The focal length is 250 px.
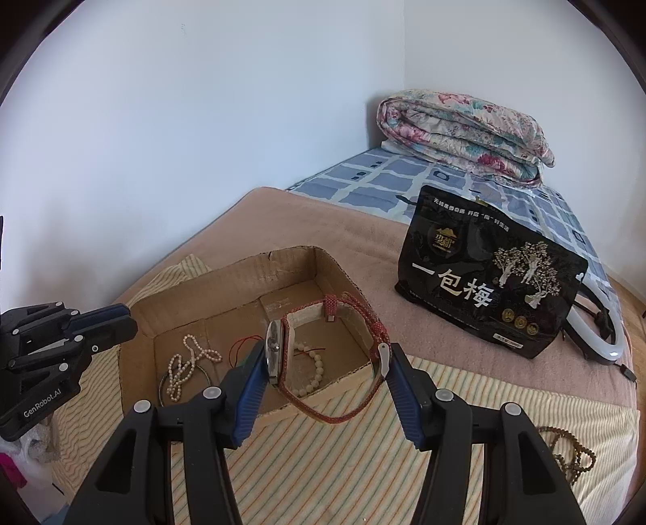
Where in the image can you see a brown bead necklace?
[571, 452]

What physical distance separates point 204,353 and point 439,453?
0.27 metres

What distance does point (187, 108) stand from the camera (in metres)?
0.32

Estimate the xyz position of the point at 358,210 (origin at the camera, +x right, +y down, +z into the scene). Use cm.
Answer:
(7.4, -15.3, 52.5)

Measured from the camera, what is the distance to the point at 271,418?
0.18 meters

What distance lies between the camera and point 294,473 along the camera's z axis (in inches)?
6.85

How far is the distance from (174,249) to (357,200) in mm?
423

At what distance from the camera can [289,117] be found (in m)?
0.54

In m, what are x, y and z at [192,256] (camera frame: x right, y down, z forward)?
(-0.230, -0.042, 0.390)

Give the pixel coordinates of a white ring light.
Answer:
[595,338]

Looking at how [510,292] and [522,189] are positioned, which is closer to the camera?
[510,292]

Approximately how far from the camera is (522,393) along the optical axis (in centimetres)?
20.2

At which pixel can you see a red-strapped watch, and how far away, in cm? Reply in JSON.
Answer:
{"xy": [279, 351], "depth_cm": 10.4}

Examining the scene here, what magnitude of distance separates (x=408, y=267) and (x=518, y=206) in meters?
0.66

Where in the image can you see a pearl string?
[184, 370]

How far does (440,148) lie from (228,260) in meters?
0.88

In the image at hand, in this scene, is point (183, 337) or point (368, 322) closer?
point (368, 322)

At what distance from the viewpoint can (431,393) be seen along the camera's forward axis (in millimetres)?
76

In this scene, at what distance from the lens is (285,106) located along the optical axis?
1.683 ft

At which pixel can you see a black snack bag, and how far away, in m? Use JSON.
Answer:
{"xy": [485, 291], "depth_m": 0.254}

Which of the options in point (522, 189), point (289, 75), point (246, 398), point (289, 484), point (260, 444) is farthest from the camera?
point (522, 189)

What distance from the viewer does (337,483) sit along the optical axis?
0.546 ft
